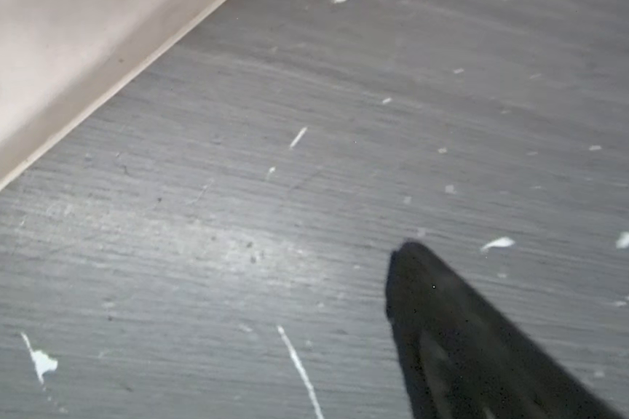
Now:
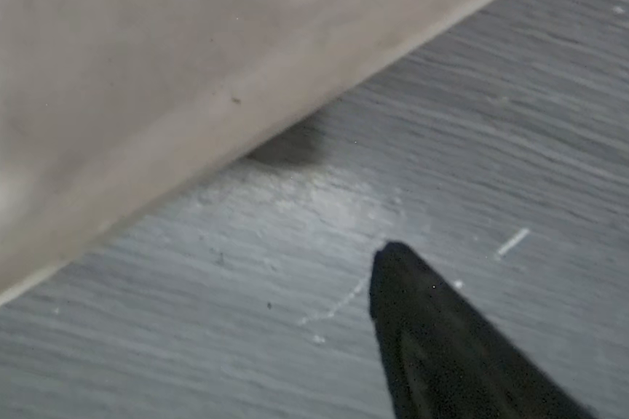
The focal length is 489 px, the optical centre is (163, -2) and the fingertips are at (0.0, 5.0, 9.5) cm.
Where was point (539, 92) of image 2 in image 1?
[292, 43]
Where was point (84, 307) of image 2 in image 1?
[38, 216]
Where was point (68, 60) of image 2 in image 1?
[22, 48]
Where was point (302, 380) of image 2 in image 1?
[190, 252]
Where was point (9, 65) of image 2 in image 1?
out of view
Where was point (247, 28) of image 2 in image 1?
[124, 19]
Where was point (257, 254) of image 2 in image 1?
[147, 164]
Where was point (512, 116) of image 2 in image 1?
[281, 58]
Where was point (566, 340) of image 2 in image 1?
[344, 200]
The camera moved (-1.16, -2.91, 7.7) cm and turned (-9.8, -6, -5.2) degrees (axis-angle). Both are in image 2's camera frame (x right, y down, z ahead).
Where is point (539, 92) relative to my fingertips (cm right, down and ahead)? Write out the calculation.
In image 1: (292, 43)
Lens distortion: small
With the camera's turn undone = (292, 43) rotated by (9.8, 6, 5.2) degrees = (347, -26)
Shift in x = 347 − 539 = -192 px
Pixels from centre = 347 − 163 = 184 px
Depth = (focal length × move right − pixels from centre × move ahead) / shift = (489 × (-1.16) − 184 × 7.7) / (-192) = (-567.24 − 1416.8) / (-192) = -1984.04 / (-192) = 10.3 cm
Right of the camera = (x − centre x) × depth / focal length = (539 − 163) × 10.3 / 489 = 7.9 cm
Down from the camera = (y − centre y) × depth / focal length = (92 − (-2)) × 10.3 / 489 = 2.0 cm
From the fingertips = (right, down, depth) − fingertips = (7.9, 2.0, 10.3) − (0.0, 5.0, 9.5) = (7.9, -3.0, 0.8) cm
Between the fingers? no
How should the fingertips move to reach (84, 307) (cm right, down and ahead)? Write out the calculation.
In image 1: (38, 216)
Lens distortion: small
With the camera's turn undone = (38, 216) rotated by (9.8, 6, 5.2) degrees = (83, 110)
Shift in y = 110 − 307 = -197 px
Pixels from centre = 110 − (-2) = 112 px
Depth = (focal length × move down − pixels from centre × move ahead) / shift = (489 × (-2.91) − 112 × 7.7) / (-197) = (-1422.99 − 862.4) / (-197) = -2285.39 / (-197) = 11.6 cm
Right of the camera ≈ -1.9 cm
Down from the camera ≈ 6.9 cm
From the fingertips = (right, down, depth) − fingertips = (-1.9, 6.9, 11.6) − (0.0, 5.0, 9.5) = (-1.9, 1.9, 2.1) cm
Between the fingers? no
